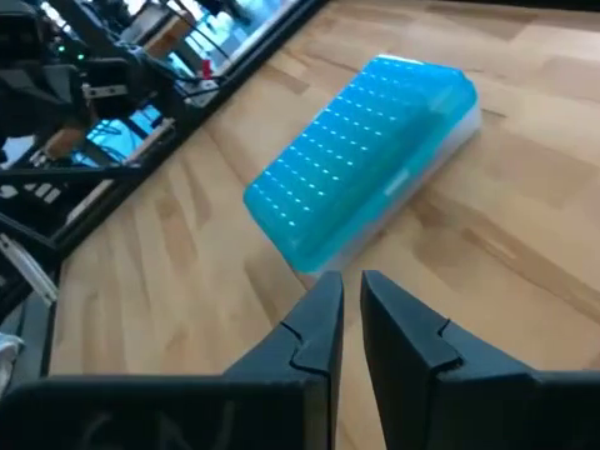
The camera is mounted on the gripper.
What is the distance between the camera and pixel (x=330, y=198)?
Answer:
32.3 centimeters
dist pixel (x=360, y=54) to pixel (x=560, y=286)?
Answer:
42.6 centimeters
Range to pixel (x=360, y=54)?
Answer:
55.8 centimeters
